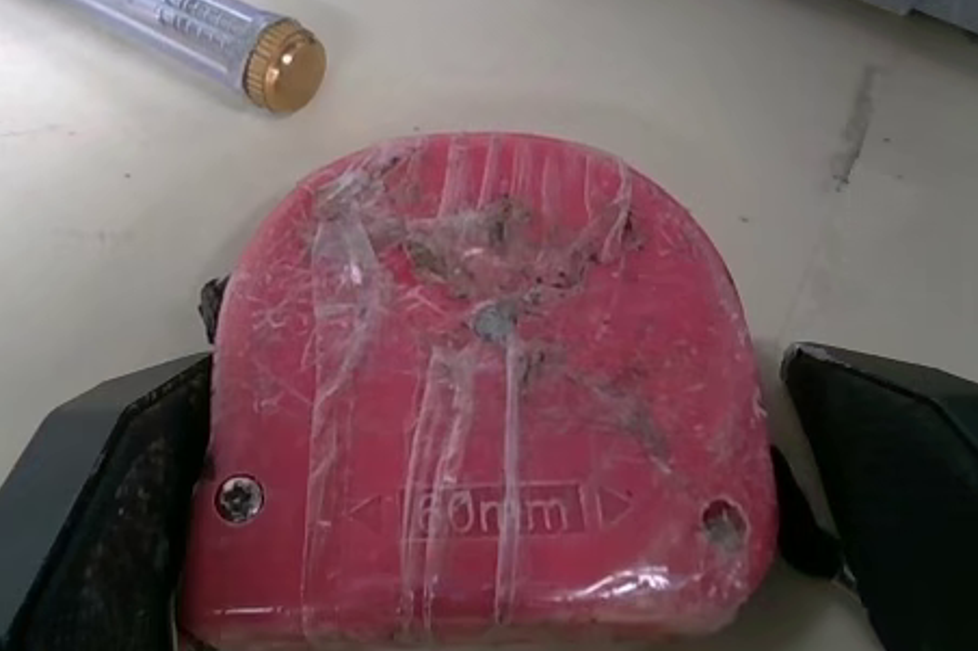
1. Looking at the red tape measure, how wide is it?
5.4 cm
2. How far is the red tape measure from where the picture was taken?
8.1 cm
